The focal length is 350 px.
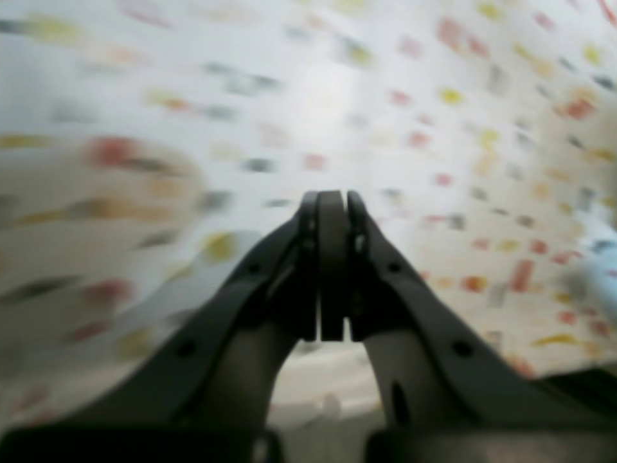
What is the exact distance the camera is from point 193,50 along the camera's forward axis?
156 mm

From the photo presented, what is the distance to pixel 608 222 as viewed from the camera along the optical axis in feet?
0.72

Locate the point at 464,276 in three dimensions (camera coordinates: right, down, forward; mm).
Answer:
(92, 26, 200)

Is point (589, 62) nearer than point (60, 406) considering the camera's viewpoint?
No

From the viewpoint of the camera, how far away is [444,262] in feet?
0.65

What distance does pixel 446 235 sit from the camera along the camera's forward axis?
19.5 centimetres

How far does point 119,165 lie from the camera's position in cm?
15.4

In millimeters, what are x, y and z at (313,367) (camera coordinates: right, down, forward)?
(3, 72, 184)

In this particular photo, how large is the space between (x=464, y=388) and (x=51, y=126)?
6.80 inches

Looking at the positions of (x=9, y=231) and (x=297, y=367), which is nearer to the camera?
(x=9, y=231)

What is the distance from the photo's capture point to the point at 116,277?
159 millimetres

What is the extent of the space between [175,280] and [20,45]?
4.35 inches

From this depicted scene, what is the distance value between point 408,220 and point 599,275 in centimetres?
15.0

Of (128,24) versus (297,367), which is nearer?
(128,24)

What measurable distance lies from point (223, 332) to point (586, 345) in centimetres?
25.5

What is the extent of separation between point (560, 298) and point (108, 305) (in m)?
0.26

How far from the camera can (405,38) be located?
0.576 feet

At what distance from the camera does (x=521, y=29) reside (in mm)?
189

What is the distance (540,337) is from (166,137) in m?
0.24

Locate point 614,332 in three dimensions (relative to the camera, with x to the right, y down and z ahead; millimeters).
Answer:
(210, 69, 224)

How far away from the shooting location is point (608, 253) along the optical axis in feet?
0.73
